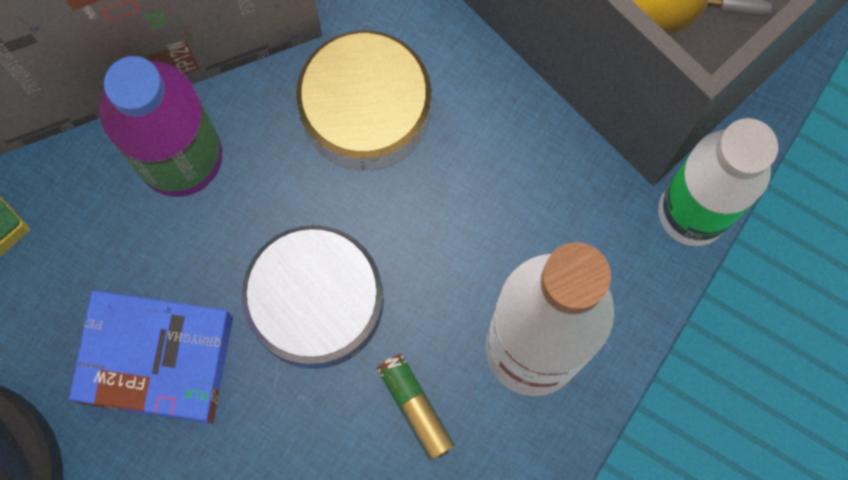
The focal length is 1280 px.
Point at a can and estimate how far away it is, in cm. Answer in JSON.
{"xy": [364, 100], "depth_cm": 79.5}
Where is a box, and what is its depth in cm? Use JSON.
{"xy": [151, 357], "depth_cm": 76.6}
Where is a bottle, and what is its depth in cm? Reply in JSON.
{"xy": [718, 182], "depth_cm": 70.0}
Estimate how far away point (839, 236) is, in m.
1.600
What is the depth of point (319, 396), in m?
0.789
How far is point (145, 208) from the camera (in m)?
0.816
